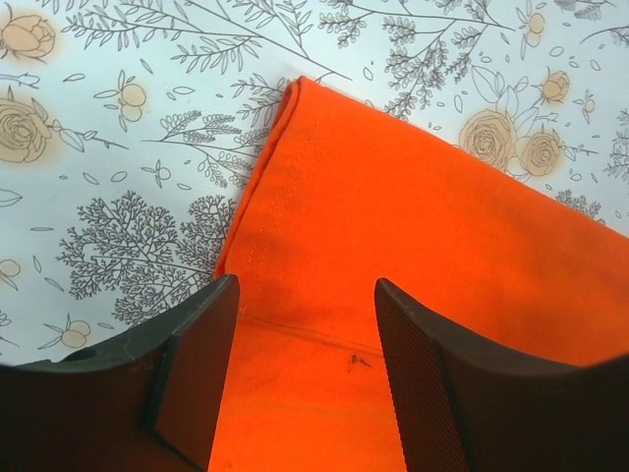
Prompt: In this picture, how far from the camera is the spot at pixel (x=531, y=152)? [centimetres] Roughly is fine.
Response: 23 centimetres

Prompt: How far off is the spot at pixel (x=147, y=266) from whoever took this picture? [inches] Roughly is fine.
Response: 7 inches

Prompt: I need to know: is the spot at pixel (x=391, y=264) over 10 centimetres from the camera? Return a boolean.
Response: True

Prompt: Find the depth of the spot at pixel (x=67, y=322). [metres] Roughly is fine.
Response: 0.19 metres

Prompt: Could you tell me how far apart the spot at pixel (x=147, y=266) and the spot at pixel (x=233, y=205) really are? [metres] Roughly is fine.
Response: 0.05 metres

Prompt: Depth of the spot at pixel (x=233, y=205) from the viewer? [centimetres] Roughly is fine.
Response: 19 centimetres

